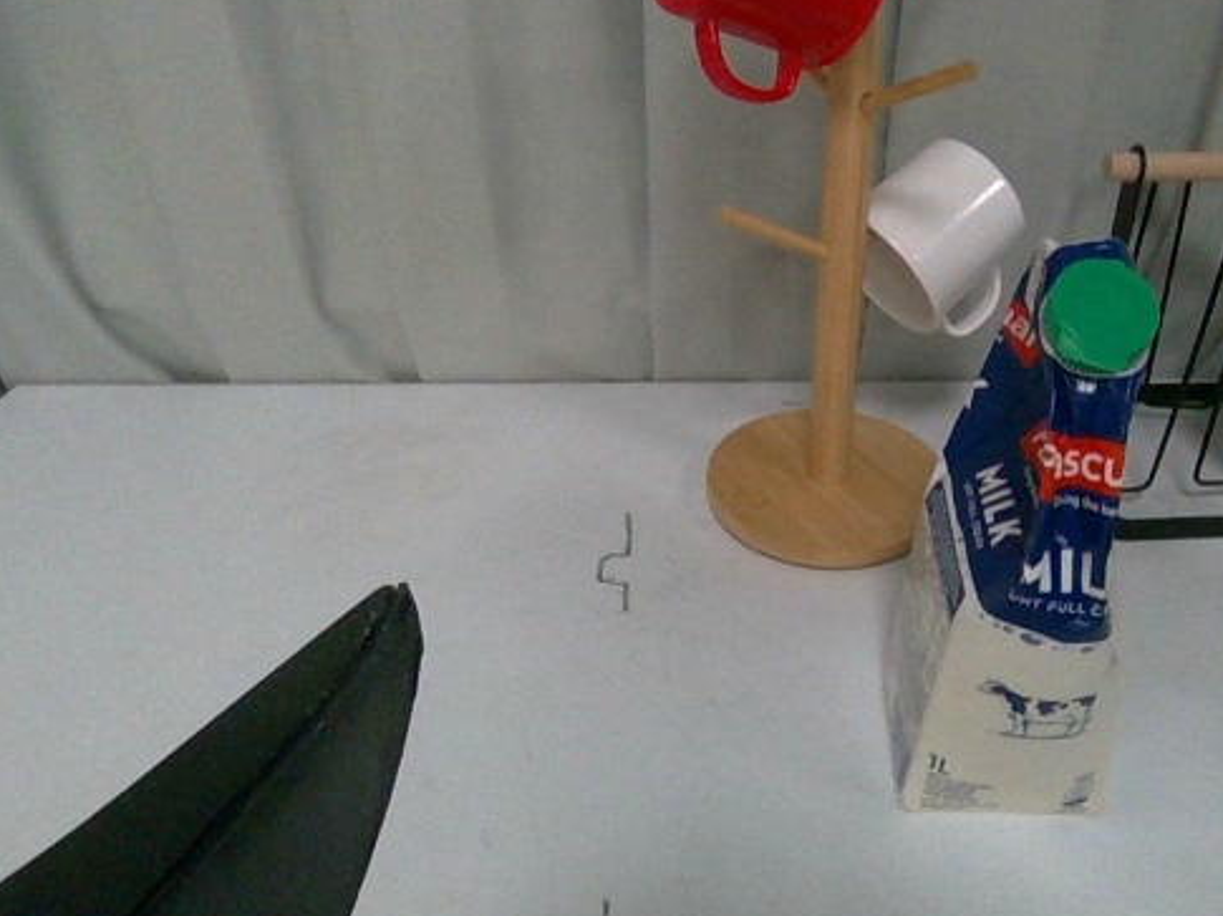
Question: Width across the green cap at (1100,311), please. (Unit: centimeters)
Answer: 3.0cm

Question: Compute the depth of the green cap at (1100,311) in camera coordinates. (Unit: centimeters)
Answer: 27.0cm

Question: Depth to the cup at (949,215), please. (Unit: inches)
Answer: 17.7in

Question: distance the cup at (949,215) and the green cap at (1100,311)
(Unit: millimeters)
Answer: 188mm

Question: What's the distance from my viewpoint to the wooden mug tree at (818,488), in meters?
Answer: 0.512m

